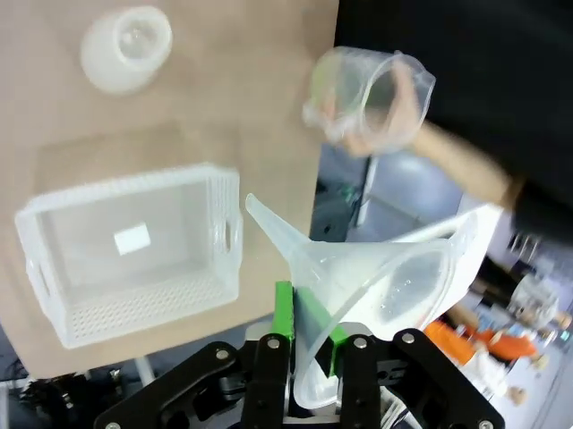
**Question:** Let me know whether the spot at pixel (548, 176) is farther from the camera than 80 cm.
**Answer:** no

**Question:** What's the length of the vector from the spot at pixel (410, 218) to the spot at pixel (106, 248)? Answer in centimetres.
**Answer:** 165.8 cm

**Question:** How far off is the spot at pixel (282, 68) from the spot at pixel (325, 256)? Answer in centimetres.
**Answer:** 40.5 cm

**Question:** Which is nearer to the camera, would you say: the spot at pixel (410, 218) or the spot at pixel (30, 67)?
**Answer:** the spot at pixel (30, 67)

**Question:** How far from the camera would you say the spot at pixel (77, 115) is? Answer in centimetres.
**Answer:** 32.7 cm

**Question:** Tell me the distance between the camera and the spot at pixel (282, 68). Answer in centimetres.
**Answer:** 46.4 cm

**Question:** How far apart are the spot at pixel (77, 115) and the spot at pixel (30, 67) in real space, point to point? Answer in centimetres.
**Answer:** 9.2 cm

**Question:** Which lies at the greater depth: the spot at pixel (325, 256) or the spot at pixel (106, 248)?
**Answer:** the spot at pixel (106, 248)

